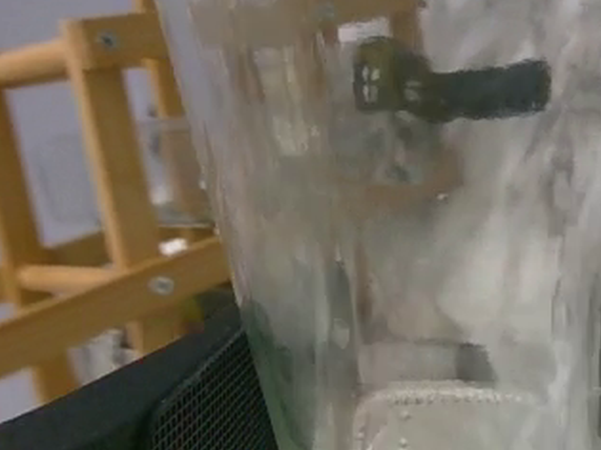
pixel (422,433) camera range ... 11 centimeters.
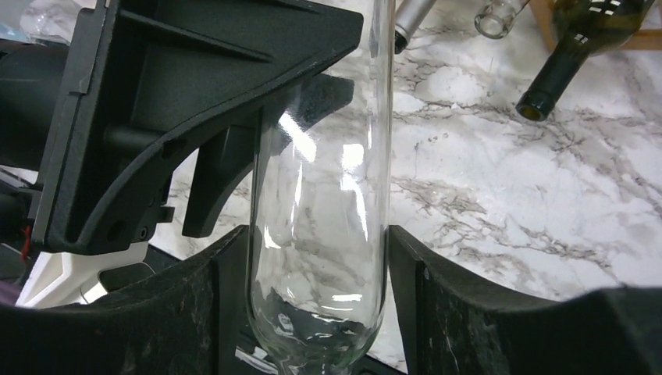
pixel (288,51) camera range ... 12 centimeters.
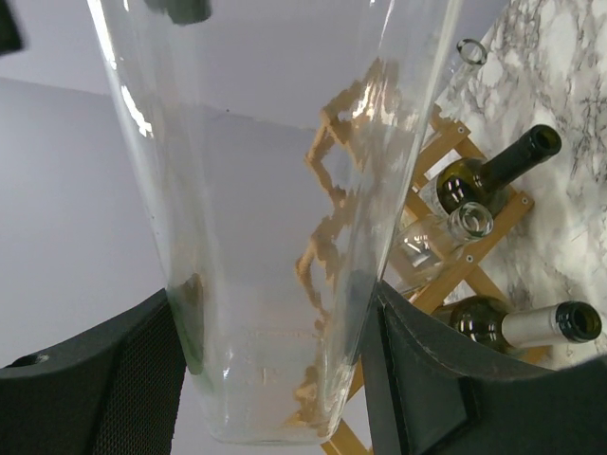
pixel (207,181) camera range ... 7 centimeters.
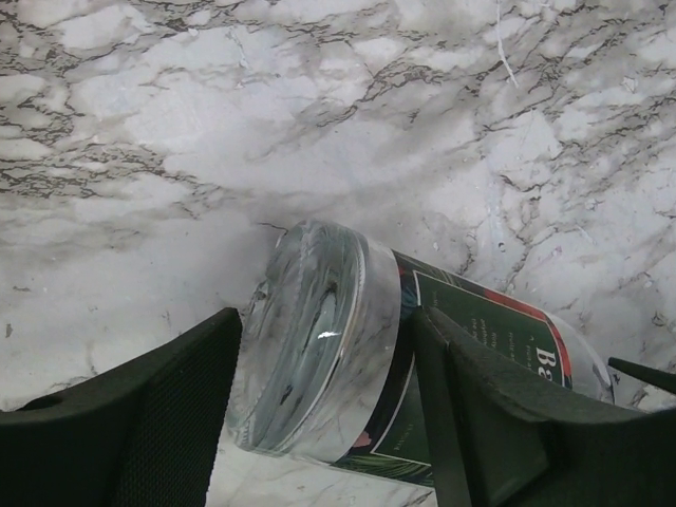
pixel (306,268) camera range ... 16 centimeters.
